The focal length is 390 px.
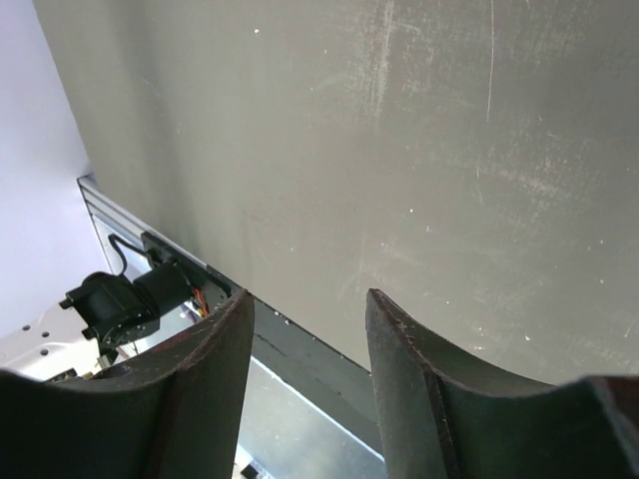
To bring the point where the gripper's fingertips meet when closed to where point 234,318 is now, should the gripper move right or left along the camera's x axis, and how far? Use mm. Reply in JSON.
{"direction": "left", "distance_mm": 20}

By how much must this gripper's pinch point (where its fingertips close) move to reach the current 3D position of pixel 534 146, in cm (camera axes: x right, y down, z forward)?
(11.3, -6.9, 4.8)

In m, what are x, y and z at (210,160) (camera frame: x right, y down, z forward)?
(-0.110, -0.083, 0.393)

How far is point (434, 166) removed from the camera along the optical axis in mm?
238

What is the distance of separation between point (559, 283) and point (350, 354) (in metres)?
0.22

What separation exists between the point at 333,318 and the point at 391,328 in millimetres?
284

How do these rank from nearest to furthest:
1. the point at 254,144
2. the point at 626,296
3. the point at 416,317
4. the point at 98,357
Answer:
the point at 626,296
the point at 416,317
the point at 254,144
the point at 98,357

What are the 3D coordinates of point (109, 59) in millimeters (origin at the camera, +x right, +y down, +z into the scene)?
(-233, -204, 429)

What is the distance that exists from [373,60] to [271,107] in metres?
0.10

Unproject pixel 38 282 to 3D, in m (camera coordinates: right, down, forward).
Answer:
(-0.511, 0.073, 0.704)

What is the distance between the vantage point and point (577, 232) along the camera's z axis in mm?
203

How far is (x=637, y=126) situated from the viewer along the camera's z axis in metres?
0.17

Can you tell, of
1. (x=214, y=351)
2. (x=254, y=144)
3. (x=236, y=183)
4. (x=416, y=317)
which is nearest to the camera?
(x=214, y=351)

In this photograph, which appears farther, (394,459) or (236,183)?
(236,183)

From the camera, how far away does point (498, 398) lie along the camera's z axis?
0.04 metres

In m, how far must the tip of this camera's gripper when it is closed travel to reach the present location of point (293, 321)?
0.30

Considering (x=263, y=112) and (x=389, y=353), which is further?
(x=263, y=112)

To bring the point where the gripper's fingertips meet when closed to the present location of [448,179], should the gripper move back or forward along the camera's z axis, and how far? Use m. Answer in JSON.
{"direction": "forward", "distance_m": 0.087}

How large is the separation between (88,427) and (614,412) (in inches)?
2.11

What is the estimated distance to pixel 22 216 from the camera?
639 millimetres

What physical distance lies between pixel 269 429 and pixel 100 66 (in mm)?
564

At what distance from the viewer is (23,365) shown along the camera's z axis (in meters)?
0.39

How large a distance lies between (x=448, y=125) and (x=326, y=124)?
90 millimetres

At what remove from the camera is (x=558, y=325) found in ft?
0.77

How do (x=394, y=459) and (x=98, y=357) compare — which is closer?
(x=394, y=459)

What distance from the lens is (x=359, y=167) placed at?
0.28 m

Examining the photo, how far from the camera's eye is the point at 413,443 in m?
0.08
